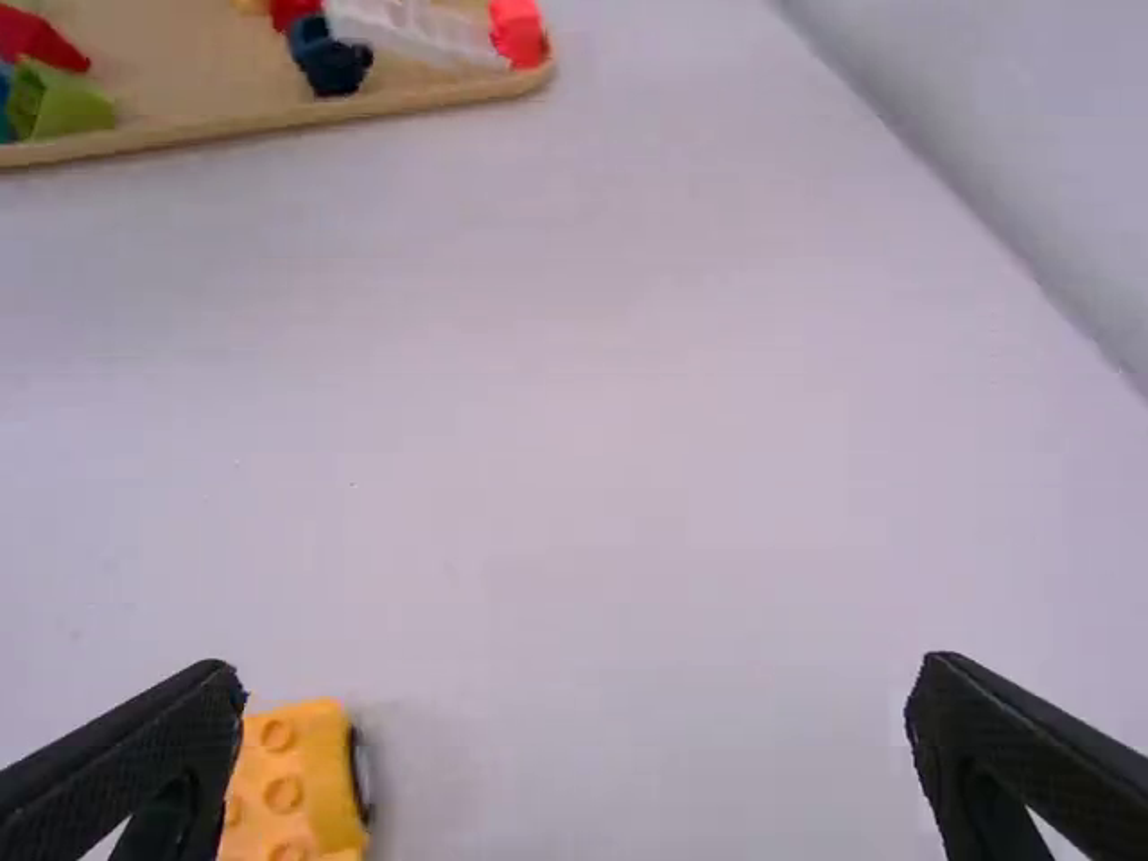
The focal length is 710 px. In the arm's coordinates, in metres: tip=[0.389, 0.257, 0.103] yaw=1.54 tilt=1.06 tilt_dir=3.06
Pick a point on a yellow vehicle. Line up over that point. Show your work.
Yellow vehicle: pixel (300, 781)
Where the gripper would land: (546, 820)
Error right in the picture ≈ -0.067 m
Error up in the picture ≈ 0.007 m
Picture right, in the arm's axes = (cos(yaw), sin(yaw)) = (cos(1.54), sin(1.54)) = (0.031, 1.000)
Picture up, in the arm's axes = (-sin(yaw), cos(yaw)) = (-1.000, 0.031)
Move = error right × picture right + error up × picture up = -0.067 × (0.031, 1.000) + 0.007 × (-1.000, 0.031) = (-0.009, -0.067) m
Goal = tip + move = (0.389, 0.257) + (-0.009, -0.067) = (0.380, 0.190) m
Length of the move = √((-0.009)² + (-0.067)²) = 0.068 m
Lined up to begin with (within 0.02 m)? 0.068 ≥ 0.02, so no
